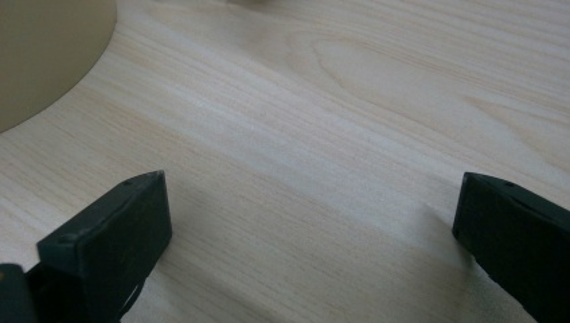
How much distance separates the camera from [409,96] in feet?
0.402

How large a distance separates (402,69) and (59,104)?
148 millimetres

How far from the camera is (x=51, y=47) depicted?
0.112m

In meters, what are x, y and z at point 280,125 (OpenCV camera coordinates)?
(-0.002, -0.014, 0.116)

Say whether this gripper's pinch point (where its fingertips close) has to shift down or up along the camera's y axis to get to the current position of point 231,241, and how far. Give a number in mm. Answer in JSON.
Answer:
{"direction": "down", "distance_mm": 20}

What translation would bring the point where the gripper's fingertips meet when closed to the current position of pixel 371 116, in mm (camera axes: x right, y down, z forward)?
(26, -25, 5)

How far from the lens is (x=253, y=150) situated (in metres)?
0.111

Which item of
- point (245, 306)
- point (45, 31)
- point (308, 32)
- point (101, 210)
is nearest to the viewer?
point (101, 210)

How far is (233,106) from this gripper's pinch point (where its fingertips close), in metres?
0.042

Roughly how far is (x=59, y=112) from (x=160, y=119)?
0.043 m

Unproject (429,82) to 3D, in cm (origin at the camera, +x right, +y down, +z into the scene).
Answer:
(6.3, -3.4, 12.6)

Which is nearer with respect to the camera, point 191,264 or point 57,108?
point 191,264

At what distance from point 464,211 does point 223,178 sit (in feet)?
0.251

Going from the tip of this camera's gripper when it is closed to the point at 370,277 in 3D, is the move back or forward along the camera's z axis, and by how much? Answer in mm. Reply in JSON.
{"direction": "back", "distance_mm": 22}

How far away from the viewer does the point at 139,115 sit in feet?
0.389

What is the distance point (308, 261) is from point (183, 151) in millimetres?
61

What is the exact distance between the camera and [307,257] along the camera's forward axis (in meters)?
0.093

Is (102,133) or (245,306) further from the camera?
(102,133)

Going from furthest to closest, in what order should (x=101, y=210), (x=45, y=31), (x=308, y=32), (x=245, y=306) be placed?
(x=308, y=32)
(x=45, y=31)
(x=245, y=306)
(x=101, y=210)

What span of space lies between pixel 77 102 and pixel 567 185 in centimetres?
19.2

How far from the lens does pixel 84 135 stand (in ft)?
0.375

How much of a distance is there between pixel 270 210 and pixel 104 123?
3.03 inches

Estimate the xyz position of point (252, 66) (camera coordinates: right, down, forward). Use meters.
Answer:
(-0.014, -0.042, 0.130)

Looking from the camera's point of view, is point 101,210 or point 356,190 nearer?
point 101,210

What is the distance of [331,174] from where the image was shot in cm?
10.6

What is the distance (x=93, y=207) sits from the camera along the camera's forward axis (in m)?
0.061

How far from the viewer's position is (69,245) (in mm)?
50
